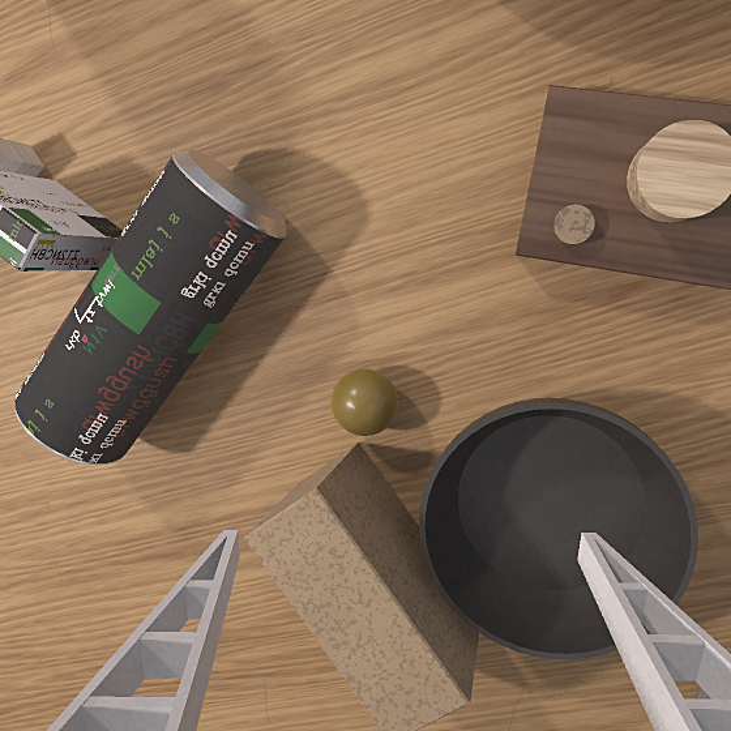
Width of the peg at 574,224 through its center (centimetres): 1.4 cm
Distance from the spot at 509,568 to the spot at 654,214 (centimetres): 15.4 cm
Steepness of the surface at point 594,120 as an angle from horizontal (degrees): 0 degrees
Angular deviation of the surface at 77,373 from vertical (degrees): 88 degrees
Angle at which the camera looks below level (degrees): 74 degrees
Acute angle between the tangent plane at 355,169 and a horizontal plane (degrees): 0 degrees
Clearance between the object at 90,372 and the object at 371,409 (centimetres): 5.4 cm
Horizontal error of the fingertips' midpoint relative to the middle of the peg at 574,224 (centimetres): 7.5 cm
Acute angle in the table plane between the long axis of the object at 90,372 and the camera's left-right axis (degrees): 51 degrees
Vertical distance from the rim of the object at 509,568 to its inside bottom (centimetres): 3.2 cm
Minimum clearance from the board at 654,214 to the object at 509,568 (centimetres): 5.0 cm
